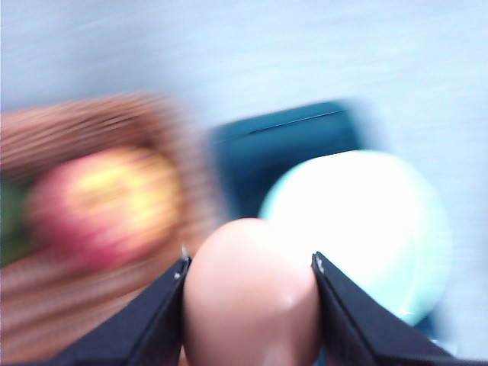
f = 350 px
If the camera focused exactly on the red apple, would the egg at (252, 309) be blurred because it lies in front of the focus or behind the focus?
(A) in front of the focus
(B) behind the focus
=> A
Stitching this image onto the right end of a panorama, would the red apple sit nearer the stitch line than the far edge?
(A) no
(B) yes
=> B
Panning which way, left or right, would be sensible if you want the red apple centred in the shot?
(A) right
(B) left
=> B
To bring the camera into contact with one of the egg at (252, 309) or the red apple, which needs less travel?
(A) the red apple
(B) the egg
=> B
